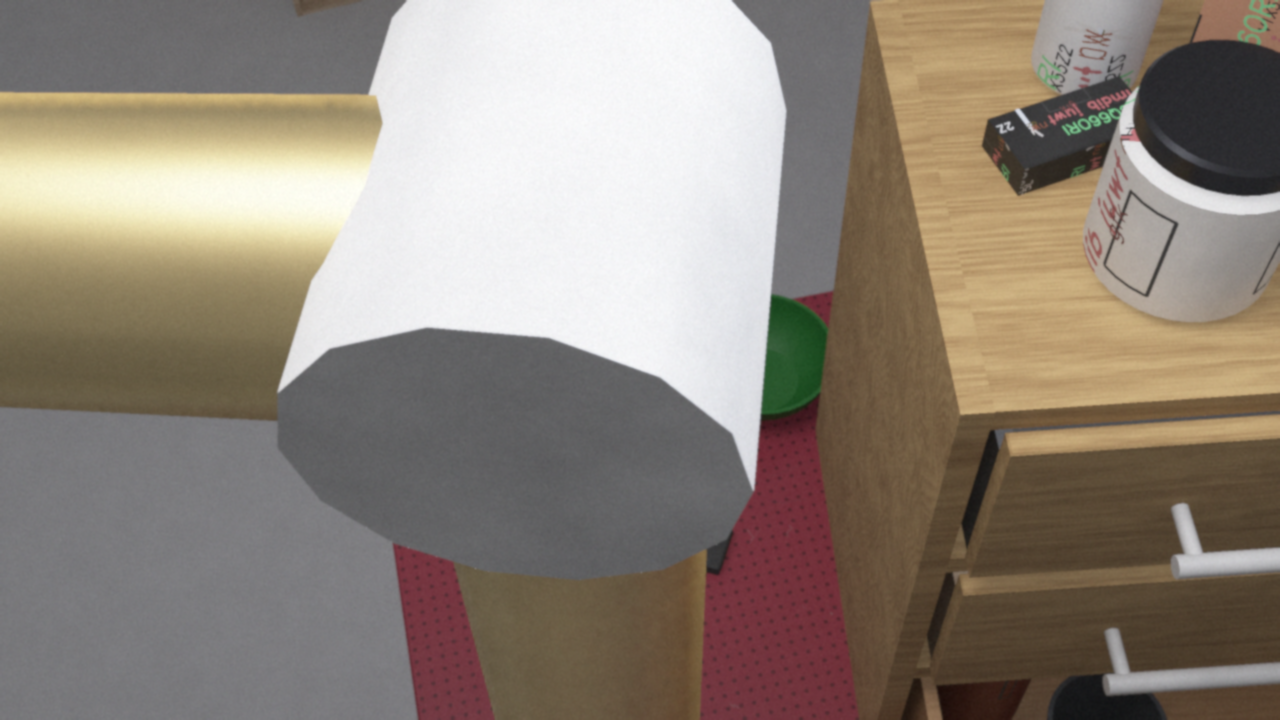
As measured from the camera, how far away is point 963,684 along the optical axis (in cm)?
91.2

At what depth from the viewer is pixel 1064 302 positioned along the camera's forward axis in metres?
0.667

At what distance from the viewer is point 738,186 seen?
31.8 cm

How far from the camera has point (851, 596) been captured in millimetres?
999

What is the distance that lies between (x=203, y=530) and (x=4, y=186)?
1596 mm

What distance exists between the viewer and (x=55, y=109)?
0.342 metres

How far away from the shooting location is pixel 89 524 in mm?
1860

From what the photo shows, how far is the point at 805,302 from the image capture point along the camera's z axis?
3.944ft

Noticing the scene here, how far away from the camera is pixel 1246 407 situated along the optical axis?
64.4 cm

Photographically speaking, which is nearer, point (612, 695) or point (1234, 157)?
point (612, 695)

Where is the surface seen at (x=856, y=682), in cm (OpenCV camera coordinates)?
(14.6, 21.8, 100.2)

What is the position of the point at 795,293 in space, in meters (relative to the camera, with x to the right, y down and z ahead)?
(0.213, -0.091, 2.034)

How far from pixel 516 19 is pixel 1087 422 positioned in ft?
1.344

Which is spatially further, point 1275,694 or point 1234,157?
point 1275,694

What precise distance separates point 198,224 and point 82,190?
1.14 inches

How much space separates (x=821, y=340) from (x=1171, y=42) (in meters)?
0.432
